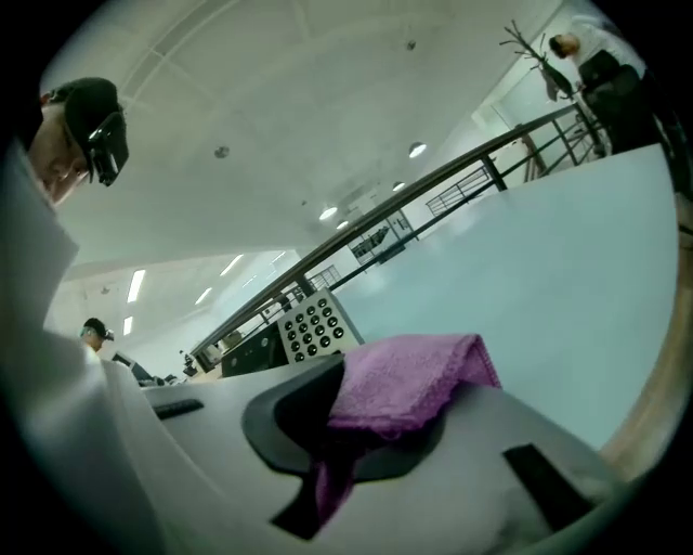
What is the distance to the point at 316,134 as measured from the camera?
8.615 feet

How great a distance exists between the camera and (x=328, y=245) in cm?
86.8

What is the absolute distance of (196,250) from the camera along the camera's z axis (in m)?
1.793

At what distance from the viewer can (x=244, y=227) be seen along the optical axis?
287.6cm

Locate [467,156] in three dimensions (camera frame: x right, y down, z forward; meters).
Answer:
(0.679, -0.665, 0.695)

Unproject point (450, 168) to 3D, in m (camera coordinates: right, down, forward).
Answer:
(0.560, -0.571, 0.720)

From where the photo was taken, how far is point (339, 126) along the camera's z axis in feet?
8.776

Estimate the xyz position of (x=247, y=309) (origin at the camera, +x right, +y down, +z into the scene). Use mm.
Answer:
(-695, 252, 1006)

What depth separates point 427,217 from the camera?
21.310 ft

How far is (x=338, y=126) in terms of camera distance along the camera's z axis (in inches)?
104.87

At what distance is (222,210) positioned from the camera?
2.367 m

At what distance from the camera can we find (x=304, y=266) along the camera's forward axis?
2.971 feet
